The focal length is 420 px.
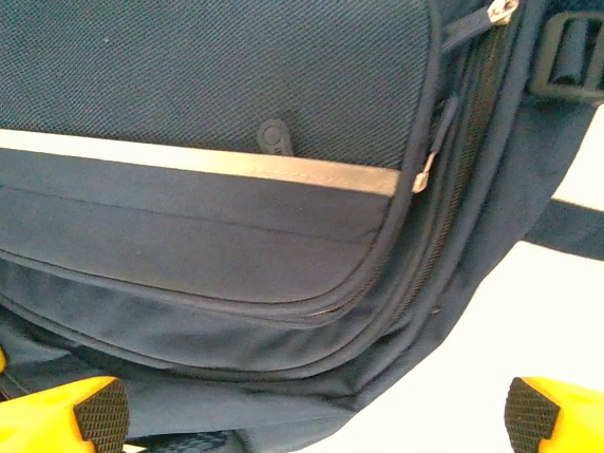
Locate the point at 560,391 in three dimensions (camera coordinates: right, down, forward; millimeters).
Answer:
(51, 32, 78)

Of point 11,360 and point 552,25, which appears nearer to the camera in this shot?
point 552,25

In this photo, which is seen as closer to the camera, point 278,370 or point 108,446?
point 108,446

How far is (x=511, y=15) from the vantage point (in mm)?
150

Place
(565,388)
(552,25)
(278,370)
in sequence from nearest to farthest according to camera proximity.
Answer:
(565,388) < (552,25) < (278,370)

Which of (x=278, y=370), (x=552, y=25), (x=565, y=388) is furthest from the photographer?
(x=278, y=370)

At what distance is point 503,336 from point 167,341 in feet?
0.518

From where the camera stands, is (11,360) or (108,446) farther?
(11,360)

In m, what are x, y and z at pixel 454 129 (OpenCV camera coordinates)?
(0.060, -0.038, 0.161)

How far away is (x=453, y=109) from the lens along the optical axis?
15.8 cm

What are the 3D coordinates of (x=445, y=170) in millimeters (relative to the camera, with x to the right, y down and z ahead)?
(57, -22, 164)

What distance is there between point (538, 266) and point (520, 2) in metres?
0.112

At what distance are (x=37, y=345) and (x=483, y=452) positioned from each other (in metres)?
0.230

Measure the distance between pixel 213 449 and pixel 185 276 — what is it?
0.331 feet

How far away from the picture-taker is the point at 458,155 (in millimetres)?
162

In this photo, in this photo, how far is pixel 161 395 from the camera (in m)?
0.206

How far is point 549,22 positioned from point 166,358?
211mm

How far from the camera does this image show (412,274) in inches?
6.76

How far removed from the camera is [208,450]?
0.687ft

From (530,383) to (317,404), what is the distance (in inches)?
5.03

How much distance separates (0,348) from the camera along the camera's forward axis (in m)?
0.224

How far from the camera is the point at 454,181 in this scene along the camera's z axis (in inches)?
6.47

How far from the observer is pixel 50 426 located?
0.070 meters
